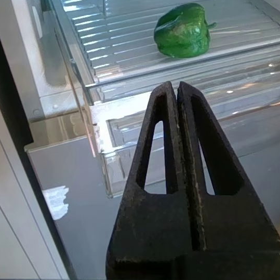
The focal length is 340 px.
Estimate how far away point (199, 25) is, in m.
0.51
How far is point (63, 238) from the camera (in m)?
0.66
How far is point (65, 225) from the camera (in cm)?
63.8
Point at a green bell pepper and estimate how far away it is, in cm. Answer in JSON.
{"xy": [182, 30], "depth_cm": 50.5}
